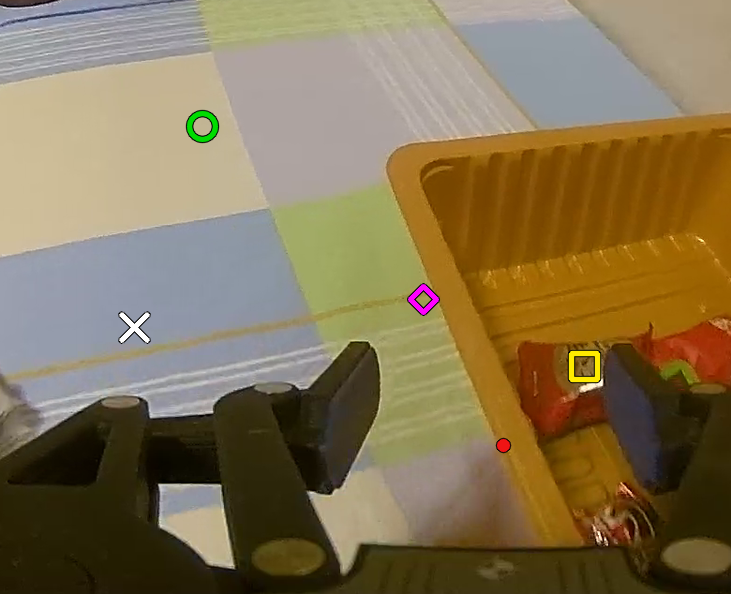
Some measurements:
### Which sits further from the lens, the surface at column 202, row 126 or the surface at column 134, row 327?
The surface at column 202, row 126.

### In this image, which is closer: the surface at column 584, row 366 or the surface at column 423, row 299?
The surface at column 584, row 366.

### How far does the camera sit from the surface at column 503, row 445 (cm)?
~21.5 cm.

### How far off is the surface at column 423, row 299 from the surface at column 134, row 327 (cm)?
~13.5 cm.

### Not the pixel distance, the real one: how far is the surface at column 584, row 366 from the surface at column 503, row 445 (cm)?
~7.3 cm.

